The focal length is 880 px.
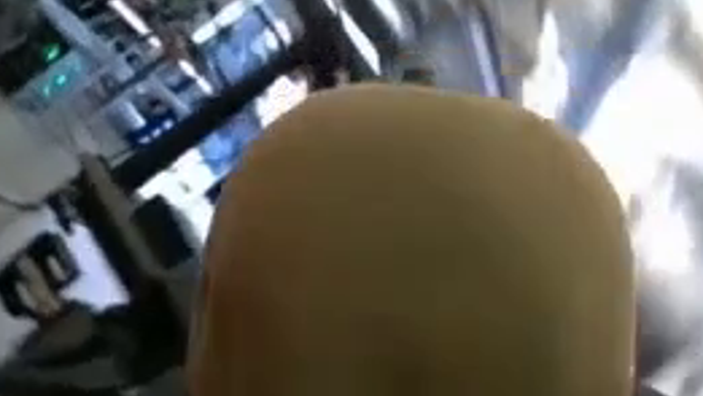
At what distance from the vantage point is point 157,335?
52.5 centimetres

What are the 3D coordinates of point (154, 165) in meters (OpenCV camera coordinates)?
(-0.296, -0.047, 1.301)

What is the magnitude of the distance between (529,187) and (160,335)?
46.6cm

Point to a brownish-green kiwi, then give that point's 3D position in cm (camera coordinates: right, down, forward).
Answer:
(416, 294), at (0.6, 0.9, 8.4)

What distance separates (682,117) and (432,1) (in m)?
1.345

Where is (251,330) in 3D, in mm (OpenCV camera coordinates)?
(-10, 13, 85)

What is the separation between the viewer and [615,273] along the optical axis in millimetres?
88

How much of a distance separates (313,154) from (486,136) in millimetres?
18

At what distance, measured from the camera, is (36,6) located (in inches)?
193.44

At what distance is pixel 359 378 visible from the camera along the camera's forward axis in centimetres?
8.3

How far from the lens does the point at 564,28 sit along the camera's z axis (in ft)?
12.181

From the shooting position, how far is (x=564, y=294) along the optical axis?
84 millimetres

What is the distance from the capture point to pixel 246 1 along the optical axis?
4939 millimetres

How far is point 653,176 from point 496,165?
143.76 inches

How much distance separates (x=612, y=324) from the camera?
0.284 ft
